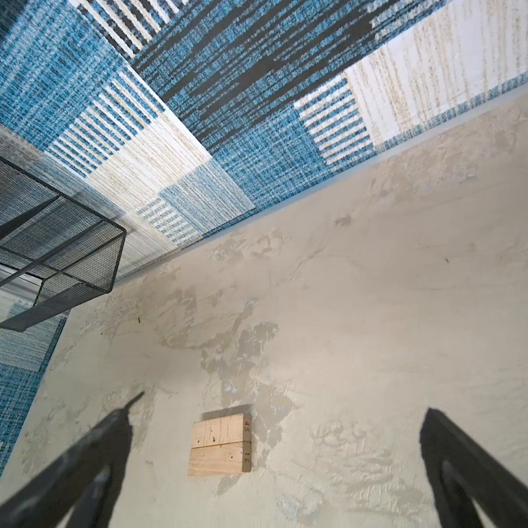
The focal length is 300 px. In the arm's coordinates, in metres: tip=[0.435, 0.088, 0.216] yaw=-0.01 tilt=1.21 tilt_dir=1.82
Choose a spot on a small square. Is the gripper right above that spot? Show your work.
Small square: at (221, 445)
Where the gripper would land: (420, 474)
Gap right in the picture: about -0.189 m
Gap up in the picture: about 0.031 m
Picture right, in the arm's axes = (cos(yaw), sin(yaw)) = (cos(-0.01), sin(-0.01)) = (1.000, -0.010)
Picture up, in the arm's axes = (-sin(yaw), cos(yaw)) = (0.010, 1.000)
Move = gap right * picture right + gap up * picture up = -0.189 * (1.000, -0.010) + 0.031 * (0.010, 1.000) = (-0.189, 0.033) m
Target = tip + move = (0.435, 0.088) + (-0.189, 0.033) = (0.246, 0.121) m
Distance to move = sqrt((-0.189)^2 + 0.033^2) = 0.192 m
Lined up (within 0.02 m)? 0.192 >= 0.02, so no
